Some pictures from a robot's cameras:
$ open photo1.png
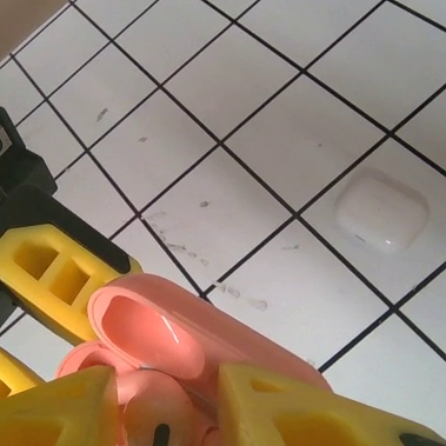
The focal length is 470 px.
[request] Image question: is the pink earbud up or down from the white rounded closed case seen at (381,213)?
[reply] down
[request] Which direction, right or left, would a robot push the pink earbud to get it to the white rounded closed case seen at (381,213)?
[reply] right
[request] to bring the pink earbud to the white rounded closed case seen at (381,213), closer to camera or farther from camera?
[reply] farther
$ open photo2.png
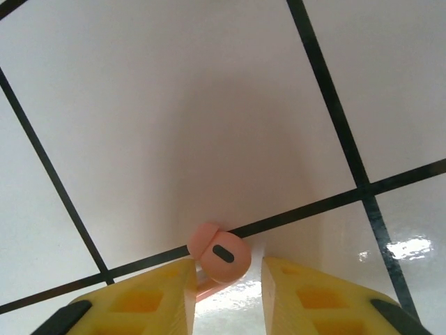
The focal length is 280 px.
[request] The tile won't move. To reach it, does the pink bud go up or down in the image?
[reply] up
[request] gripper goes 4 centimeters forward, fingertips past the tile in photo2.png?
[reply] yes
